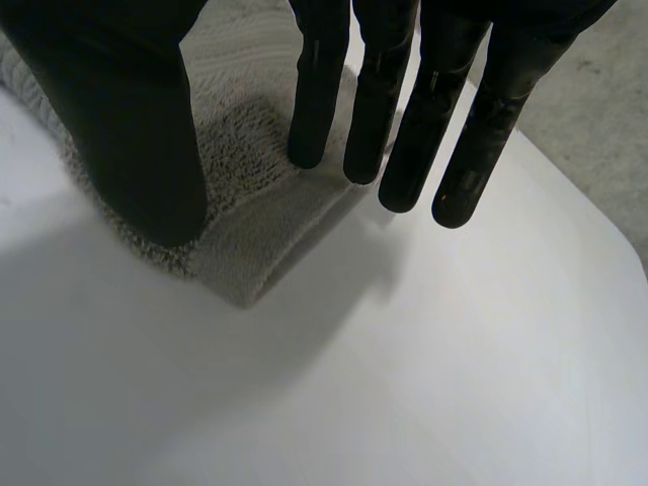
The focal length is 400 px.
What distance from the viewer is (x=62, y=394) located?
89 millimetres

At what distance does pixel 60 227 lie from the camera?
0.350 ft

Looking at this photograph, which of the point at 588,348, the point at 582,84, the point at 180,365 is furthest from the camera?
the point at 582,84

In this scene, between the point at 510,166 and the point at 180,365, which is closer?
the point at 180,365

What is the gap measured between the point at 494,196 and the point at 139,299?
0.285 m

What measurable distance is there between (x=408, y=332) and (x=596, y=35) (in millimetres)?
531

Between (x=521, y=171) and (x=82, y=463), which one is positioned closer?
(x=82, y=463)

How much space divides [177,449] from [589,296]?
0.328 meters

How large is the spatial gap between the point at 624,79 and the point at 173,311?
60.7 centimetres

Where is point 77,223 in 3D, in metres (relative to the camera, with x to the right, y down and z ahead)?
(-0.068, -0.005, 0.110)

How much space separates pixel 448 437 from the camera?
143 mm

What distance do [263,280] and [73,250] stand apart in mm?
57

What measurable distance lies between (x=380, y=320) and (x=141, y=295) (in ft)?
0.293

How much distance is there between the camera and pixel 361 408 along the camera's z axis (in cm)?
13.1

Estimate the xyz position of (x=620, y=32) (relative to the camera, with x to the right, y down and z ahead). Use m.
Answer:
(0.361, -0.249, 0.477)

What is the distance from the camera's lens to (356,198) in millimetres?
196

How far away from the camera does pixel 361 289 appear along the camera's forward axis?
0.533 ft

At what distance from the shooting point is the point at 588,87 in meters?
0.512

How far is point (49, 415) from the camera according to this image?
8.6cm

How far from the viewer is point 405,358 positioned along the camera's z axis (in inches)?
6.07

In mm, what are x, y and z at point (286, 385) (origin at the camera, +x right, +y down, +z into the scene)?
(-10, 44, 120)

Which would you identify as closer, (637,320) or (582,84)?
(637,320)

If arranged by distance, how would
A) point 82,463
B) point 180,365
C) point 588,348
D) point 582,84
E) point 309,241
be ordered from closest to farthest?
point 82,463, point 180,365, point 309,241, point 588,348, point 582,84
